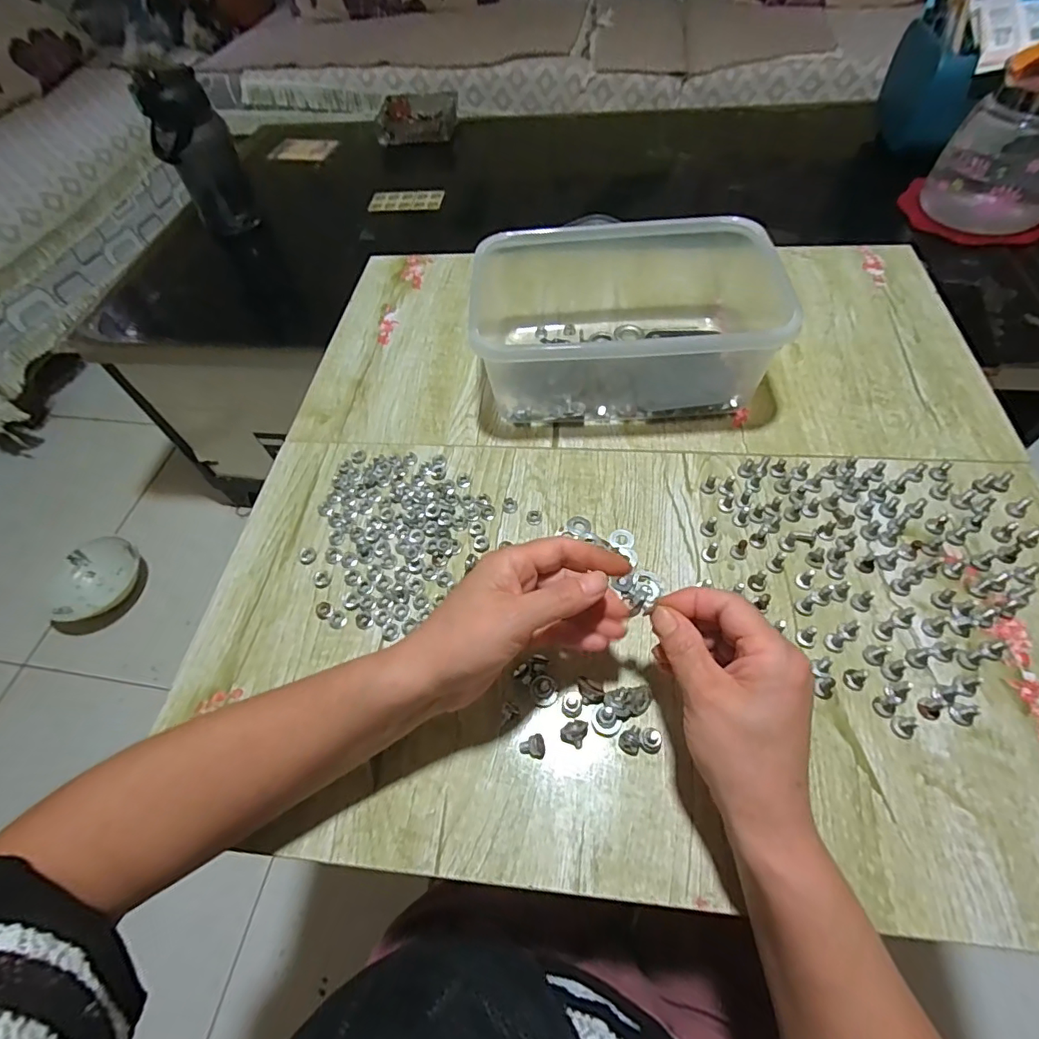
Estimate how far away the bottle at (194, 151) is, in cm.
82.1
